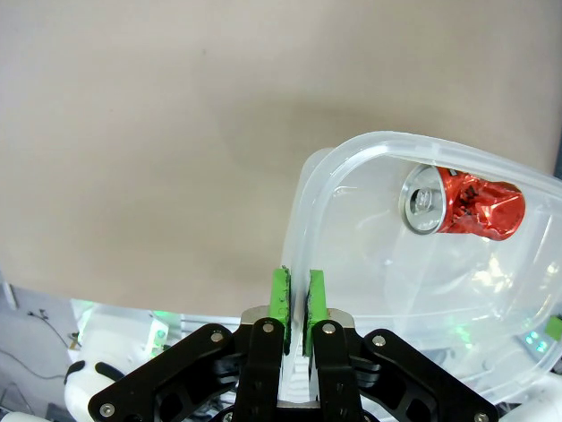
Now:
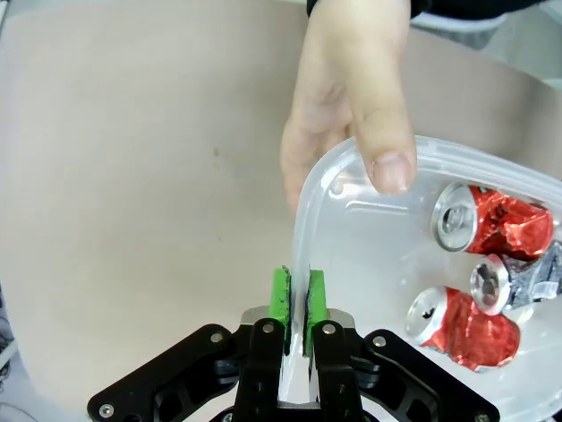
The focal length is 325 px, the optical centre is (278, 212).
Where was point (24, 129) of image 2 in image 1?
out of view
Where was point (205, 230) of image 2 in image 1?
[188, 43]
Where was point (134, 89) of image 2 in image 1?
out of view
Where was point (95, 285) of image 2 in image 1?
[69, 117]
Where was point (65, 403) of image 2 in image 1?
[29, 284]
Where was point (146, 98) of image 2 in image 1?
out of view
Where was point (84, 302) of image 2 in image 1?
[56, 140]
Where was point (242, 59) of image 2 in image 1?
out of view
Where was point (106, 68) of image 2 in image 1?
out of view
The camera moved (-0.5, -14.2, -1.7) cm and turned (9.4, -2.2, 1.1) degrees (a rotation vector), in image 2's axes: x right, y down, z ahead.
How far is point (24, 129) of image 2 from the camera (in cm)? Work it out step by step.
In image 1: out of view, so can't triangulate
Estimated depth ≈ 30.1 cm
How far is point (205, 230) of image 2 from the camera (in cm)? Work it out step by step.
In image 1: (188, 43)
Lens distortion: too large to triangulate
Estimated depth ≈ 34.4 cm
